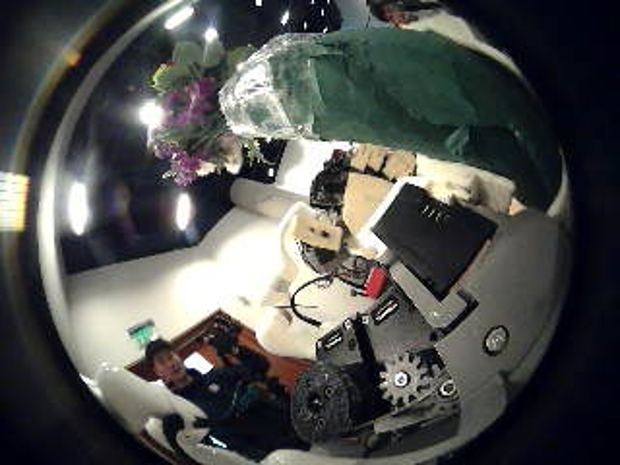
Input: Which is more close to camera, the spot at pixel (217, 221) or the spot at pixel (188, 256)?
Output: The spot at pixel (188, 256).
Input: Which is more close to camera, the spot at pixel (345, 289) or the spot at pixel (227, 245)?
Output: The spot at pixel (345, 289).
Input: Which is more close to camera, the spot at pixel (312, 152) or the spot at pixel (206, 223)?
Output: The spot at pixel (206, 223).
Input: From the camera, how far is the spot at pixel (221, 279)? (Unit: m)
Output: Approx. 2.11 m.
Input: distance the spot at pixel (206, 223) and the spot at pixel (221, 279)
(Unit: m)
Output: Approx. 1.60 m.
